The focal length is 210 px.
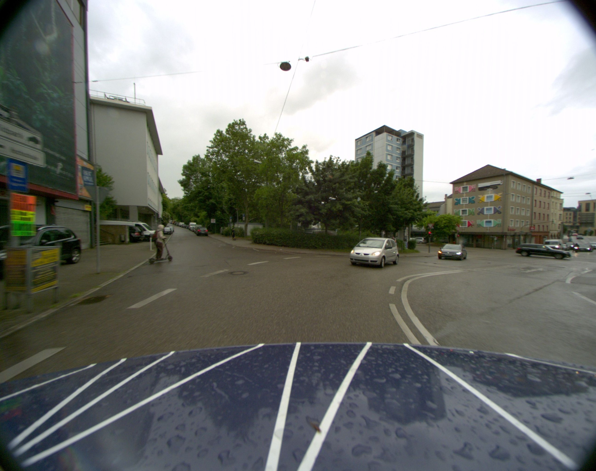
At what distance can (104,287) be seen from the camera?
658cm

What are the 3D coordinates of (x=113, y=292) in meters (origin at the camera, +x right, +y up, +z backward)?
(-5.47, -1.59, -6.16)

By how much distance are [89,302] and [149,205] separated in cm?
2475

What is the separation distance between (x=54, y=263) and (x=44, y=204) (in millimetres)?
10964

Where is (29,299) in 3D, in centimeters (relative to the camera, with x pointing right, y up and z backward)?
(-537, -123, -416)

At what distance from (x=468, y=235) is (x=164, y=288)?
204 ft

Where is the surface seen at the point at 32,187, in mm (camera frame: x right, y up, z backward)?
(-11702, 2217, -9171)

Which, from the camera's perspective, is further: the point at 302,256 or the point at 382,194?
the point at 382,194

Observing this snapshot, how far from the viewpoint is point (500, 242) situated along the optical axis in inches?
1882

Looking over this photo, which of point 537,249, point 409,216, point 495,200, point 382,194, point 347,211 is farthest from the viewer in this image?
point 495,200

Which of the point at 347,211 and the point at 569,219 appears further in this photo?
the point at 569,219

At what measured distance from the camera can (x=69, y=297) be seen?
220 inches

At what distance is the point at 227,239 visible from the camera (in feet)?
96.5

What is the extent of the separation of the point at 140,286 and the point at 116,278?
2051 mm

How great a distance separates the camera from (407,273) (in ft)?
32.9

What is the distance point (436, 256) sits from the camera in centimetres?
2326

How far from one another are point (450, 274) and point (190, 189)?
5154 cm

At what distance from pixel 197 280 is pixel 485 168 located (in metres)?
65.1

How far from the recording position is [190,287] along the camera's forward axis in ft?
21.1

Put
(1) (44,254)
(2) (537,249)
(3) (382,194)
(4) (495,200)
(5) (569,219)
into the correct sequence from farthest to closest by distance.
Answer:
(5) (569,219)
(4) (495,200)
(2) (537,249)
(3) (382,194)
(1) (44,254)

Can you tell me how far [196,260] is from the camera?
11685mm

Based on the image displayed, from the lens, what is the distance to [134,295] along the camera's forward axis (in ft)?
19.1
